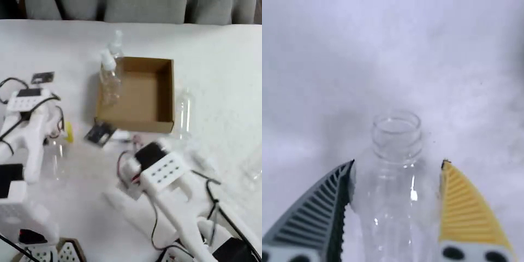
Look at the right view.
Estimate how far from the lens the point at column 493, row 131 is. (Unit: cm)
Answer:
13.3
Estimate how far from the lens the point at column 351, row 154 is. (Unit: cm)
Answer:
13.5
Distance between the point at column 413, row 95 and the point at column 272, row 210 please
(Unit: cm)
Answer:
11.0
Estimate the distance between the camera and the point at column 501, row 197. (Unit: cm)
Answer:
15.1
